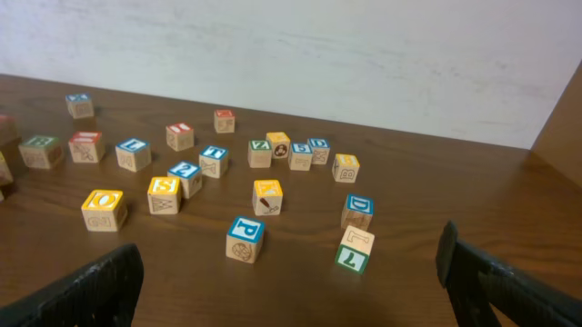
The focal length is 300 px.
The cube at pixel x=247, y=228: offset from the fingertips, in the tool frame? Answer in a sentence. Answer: Using the gripper's own axes, the move from the fingertips to the cube at pixel x=247, y=228 is 4.0 cm left, 10.7 cm down and 16.2 cm forward.
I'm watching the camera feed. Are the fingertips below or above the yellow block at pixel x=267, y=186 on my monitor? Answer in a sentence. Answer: The fingertips appear below the yellow block at pixel x=267, y=186 in the camera image.
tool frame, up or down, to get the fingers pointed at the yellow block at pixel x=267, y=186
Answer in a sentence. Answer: In the gripper's frame, the vertical direction toward the yellow block at pixel x=267, y=186 is down.
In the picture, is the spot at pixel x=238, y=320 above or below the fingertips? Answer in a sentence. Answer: In the picture, the spot at pixel x=238, y=320 is below the fingertips.
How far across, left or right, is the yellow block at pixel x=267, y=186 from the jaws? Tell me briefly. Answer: Should be 2.5 cm left.
